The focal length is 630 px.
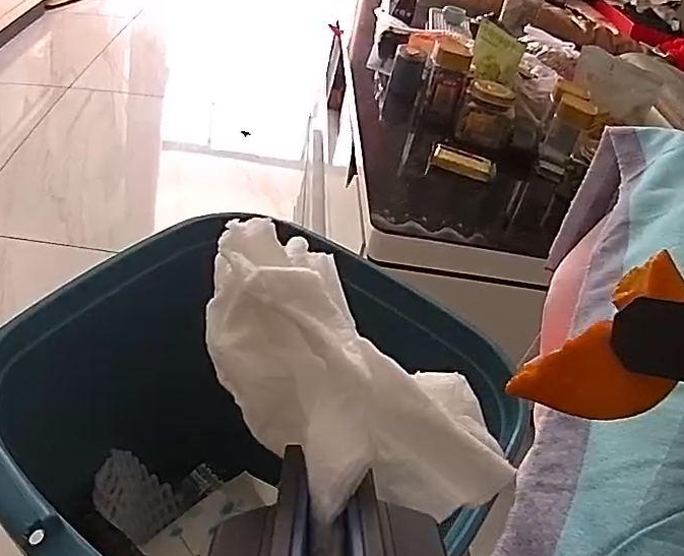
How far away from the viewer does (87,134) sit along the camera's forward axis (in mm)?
1659

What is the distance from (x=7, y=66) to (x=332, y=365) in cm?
230.2

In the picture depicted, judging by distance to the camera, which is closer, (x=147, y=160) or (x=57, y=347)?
(x=57, y=347)

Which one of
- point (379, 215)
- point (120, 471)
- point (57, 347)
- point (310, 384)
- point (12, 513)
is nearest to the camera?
point (310, 384)

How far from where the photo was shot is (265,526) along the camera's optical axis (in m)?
0.092

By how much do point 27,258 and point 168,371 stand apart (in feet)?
3.523

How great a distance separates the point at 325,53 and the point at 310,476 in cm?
258.1

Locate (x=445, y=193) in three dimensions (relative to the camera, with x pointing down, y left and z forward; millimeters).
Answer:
(-127, -156, 927)

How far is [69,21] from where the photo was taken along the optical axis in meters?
2.324

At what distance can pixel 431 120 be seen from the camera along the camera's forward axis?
108.0cm

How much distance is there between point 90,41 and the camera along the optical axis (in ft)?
7.235

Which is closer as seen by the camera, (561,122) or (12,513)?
(12,513)

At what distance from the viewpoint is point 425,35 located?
127.2 centimetres

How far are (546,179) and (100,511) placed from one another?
92.5 cm

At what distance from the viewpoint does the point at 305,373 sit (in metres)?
0.118

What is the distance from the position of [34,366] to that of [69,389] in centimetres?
3.2

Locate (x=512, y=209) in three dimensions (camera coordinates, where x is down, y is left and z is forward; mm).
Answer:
(-105, -262, 931)

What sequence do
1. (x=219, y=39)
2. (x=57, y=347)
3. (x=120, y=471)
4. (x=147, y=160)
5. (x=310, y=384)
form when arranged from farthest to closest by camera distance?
(x=219, y=39) > (x=147, y=160) > (x=120, y=471) > (x=57, y=347) > (x=310, y=384)

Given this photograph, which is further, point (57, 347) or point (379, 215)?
point (379, 215)

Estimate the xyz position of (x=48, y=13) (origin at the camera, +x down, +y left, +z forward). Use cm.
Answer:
(-118.3, 128.6, 236.8)

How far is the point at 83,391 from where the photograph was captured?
0.906 feet

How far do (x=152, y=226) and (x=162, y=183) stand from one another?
0.195 m

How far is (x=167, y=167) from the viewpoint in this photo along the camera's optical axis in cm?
161.5
